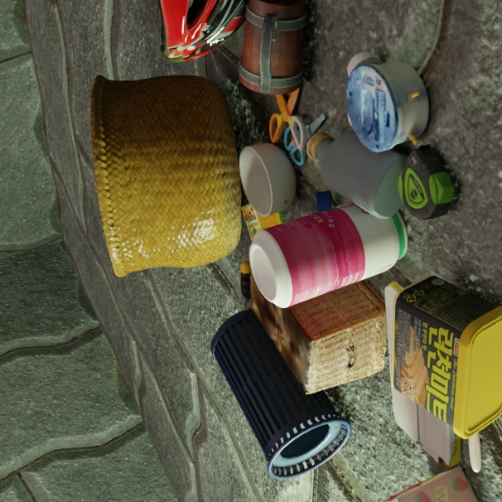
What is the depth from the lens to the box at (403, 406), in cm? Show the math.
Edge pixels: (385, 288), (452, 466)
Physical span parallel to the image plane ≈ 22.6 cm
Span in the image = √((452 − 385)² + (466 − 288)²) = 190 px
Focal length ≈ 760 px
Depth = focal length × physical span / span in the image = 760 × 22.6 / 190 = 90.4 cm
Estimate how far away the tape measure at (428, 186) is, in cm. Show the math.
Edge pixels: (427, 145), (427, 219)
Physical span parallel to the image plane ≈ 7.5 cm
Span in the image = 219 − 145 = 74 px
Depth = focal length × physical span / span in the image = 760 × 7.5 / 74 = 77.0 cm
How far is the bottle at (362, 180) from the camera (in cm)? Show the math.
Edge pixels: (306, 150), (399, 191)
Physical span parallel to the image plane ≈ 11.4 cm
Span in the image = √((399 − 306)² + (191 − 150)²) = 102 px
Depth = focal length × physical span / span in the image = 760 × 11.4 / 102 = 84.9 cm
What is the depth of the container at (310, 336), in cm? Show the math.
Edge pixels: (250, 307), (384, 307)
Physical span parallel to the image plane ≈ 17.7 cm
Span in the image = 384 − 250 = 134 px
Depth = focal length × physical span / span in the image = 760 × 17.7 / 134 = 100.4 cm
